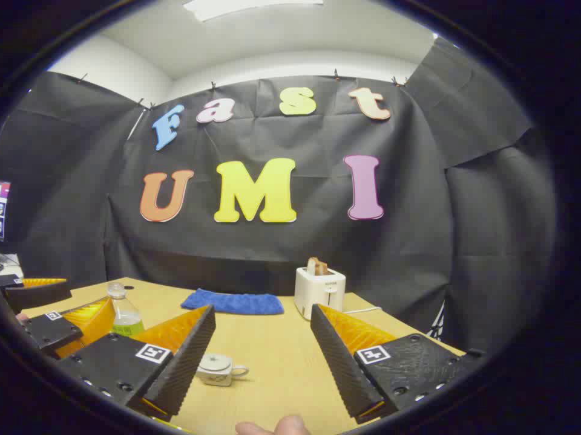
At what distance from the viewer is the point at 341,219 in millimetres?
733

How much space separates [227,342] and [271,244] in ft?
1.501

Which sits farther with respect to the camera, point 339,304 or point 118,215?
point 118,215

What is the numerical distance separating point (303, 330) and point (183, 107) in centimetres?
149.7

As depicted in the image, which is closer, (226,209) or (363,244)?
(363,244)

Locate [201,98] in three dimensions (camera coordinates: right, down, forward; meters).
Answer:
(-0.563, -0.928, 0.952)

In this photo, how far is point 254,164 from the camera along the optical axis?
0.818 meters

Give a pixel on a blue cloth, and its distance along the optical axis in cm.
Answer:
[233, 302], 59.7 cm

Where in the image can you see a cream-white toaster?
(319, 292)

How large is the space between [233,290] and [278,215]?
40.0cm

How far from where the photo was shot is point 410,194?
2.334ft

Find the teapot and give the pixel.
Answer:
(217, 368)

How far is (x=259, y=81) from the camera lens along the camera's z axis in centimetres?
94.4

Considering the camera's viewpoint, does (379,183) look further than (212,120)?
No

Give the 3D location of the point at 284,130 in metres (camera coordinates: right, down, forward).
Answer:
(-0.016, -0.483, 0.849)

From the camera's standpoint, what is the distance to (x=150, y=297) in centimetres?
52.8

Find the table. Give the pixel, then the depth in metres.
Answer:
(276, 356), 0.311 metres

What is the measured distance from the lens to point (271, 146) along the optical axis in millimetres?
835

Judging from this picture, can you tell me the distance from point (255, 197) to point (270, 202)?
72mm

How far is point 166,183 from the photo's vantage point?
81.5 centimetres

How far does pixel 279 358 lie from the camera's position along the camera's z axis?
305mm
